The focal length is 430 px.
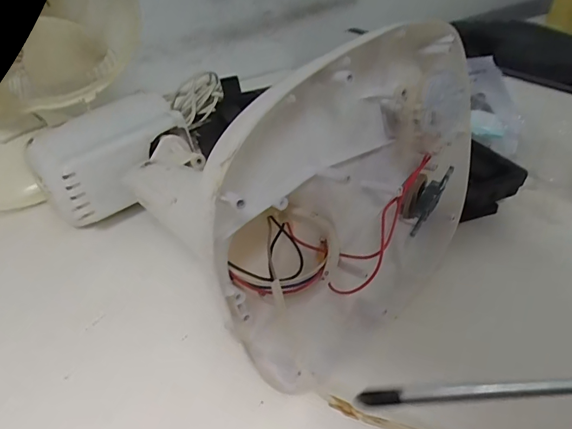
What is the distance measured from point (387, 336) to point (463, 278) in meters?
0.097

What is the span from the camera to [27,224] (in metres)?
0.438

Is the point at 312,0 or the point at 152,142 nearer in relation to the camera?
the point at 152,142

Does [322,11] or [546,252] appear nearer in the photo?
[546,252]

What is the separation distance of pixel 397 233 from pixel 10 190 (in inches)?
16.16

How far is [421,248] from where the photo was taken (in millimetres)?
343

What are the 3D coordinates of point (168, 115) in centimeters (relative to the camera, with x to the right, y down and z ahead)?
(-11.3, -9.5, 41.3)

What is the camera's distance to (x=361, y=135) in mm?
275

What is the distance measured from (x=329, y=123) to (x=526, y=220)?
252mm

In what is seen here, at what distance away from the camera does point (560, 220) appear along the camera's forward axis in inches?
15.42

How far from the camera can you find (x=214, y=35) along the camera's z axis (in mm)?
680

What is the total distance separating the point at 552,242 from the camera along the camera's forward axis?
38.1 centimetres

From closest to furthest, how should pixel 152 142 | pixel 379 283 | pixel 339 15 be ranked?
pixel 379 283 < pixel 152 142 < pixel 339 15

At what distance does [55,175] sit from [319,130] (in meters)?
0.249

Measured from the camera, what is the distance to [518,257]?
377mm

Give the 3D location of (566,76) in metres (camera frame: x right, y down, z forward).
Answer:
(0.352, -0.174, 0.541)

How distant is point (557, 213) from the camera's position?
15.56 inches

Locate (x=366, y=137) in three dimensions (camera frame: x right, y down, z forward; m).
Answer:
(0.052, -0.050, 0.278)

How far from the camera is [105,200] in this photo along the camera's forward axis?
387mm

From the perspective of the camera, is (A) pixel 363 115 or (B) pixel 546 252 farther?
(B) pixel 546 252

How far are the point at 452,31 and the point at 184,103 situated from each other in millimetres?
382

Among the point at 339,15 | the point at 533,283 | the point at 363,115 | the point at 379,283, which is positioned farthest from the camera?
the point at 339,15

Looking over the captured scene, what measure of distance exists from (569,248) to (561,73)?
10.85 inches
